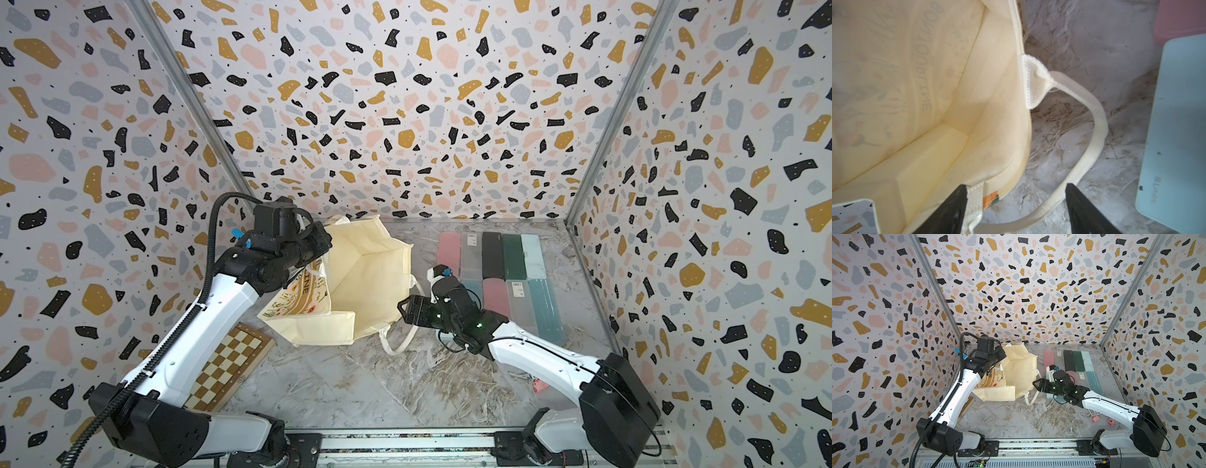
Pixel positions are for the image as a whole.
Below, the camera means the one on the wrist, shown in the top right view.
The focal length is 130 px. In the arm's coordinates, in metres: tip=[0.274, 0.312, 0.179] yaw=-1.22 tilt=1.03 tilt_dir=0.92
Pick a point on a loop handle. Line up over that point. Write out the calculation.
Loop handle: pixel (1093, 141)
Where the gripper would land: (1084, 179)
Error right in the picture ≈ 0.021 m
Error up in the picture ≈ 0.052 m
Picture right, in the arm's axes = (cos(yaw), sin(yaw)) = (cos(-1.22), sin(-1.22)) = (0.344, -0.939)
Picture up, in the arm's axes = (-sin(yaw), cos(yaw)) = (0.939, 0.344)
Move = error right × picture right + error up × picture up = 0.021 × (0.344, -0.939) + 0.052 × (0.939, 0.344) = (0.056, -0.002) m
Target = tip + move = (0.274, 0.312) + (0.056, -0.002) = (0.330, 0.310) m
Length of the move = √(0.056² + (-0.002)²) = 0.056 m
Lined up before moving (within 0.02 m)? 0.056 ≥ 0.02, so no
